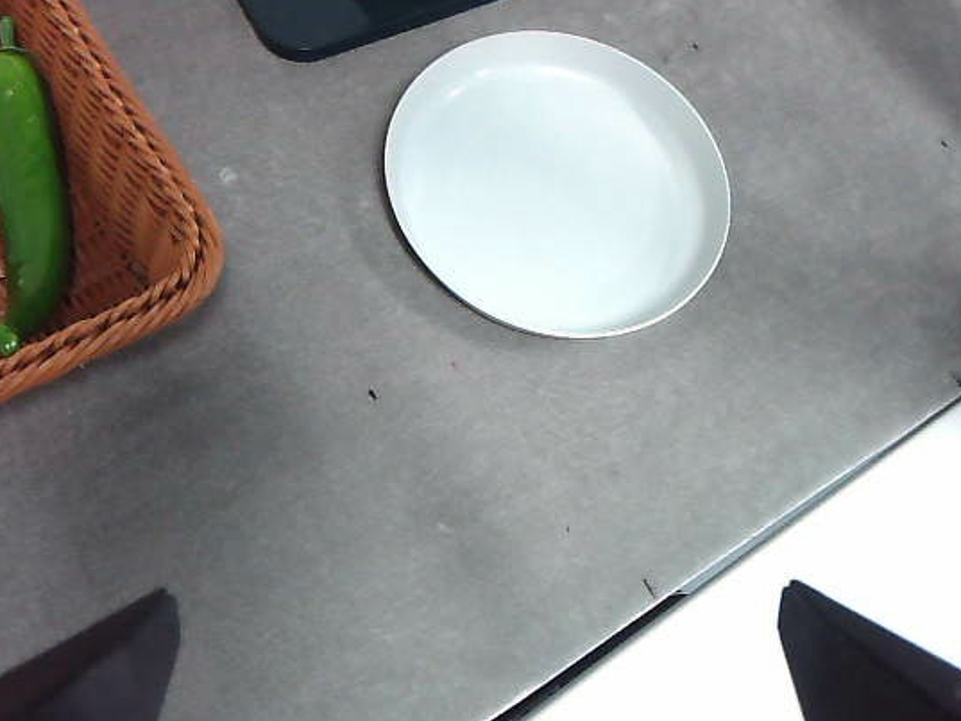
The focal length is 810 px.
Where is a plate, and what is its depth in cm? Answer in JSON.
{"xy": [559, 179], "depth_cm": 44.4}
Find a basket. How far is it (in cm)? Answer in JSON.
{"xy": [129, 179], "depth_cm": 35.0}
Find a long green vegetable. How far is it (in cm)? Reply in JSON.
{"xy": [31, 179], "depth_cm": 35.5}
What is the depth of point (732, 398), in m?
0.421
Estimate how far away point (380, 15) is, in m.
0.456
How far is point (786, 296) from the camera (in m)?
0.448
